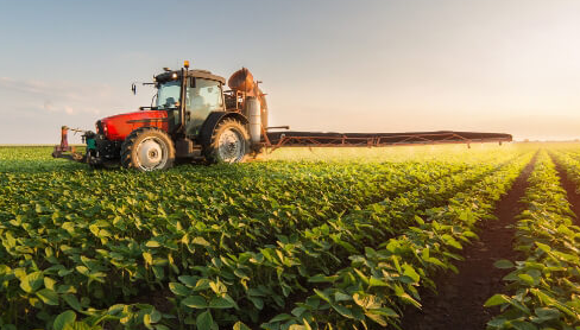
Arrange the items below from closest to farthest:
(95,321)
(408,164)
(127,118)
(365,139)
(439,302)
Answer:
(95,321), (439,302), (127,118), (408,164), (365,139)

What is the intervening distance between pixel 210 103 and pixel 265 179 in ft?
14.3

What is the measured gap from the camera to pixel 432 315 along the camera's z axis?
308 cm

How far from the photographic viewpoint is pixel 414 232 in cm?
392

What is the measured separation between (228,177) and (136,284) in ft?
14.5

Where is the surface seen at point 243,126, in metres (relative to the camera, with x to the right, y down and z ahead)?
(-1.64, -1.34, 11.29)

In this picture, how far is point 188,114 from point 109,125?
7.18 ft

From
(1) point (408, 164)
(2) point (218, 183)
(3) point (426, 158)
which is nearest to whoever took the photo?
(2) point (218, 183)

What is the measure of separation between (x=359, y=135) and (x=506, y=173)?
1146 cm

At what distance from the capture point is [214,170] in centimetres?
915

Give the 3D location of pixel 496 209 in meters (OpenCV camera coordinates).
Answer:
(4.42, 0.95, 7.37)

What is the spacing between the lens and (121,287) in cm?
321

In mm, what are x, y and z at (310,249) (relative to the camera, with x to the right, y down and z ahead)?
(205, 875, 3457)

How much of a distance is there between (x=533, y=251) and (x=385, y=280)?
2.14 metres

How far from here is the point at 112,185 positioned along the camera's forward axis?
629 centimetres

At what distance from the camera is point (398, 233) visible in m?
5.35

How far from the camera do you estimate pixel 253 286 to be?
124 inches

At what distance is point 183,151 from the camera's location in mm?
9616

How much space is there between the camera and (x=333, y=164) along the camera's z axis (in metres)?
11.9

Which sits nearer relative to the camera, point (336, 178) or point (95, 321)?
point (95, 321)

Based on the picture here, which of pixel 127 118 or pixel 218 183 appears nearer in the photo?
pixel 218 183

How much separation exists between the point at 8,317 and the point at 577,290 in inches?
168

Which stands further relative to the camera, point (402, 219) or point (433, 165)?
point (433, 165)
